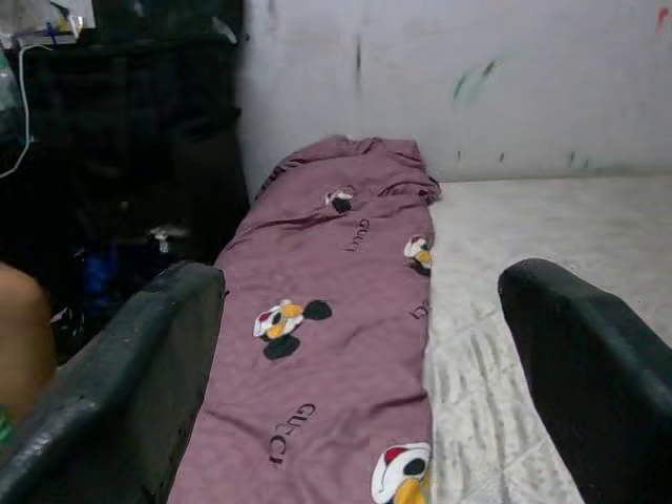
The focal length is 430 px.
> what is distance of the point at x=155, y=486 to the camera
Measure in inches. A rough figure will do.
About 3 inches.
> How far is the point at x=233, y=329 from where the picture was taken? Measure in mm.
The point at x=233, y=329 sits about 709 millimetres away.
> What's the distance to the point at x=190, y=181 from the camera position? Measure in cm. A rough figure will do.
It's roughly 103 centimetres from the lens.
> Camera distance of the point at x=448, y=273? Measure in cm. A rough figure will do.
I'd estimate 81 centimetres.
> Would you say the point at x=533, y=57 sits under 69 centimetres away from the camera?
no
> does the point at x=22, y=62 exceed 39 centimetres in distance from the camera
yes
